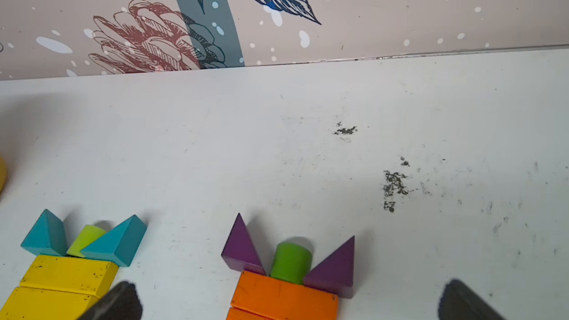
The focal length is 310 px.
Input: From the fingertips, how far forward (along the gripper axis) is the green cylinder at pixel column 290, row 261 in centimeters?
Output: Approximately 13.4 centimetres.
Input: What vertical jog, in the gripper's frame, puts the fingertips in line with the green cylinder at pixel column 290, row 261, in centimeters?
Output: 14.2 centimetres down.
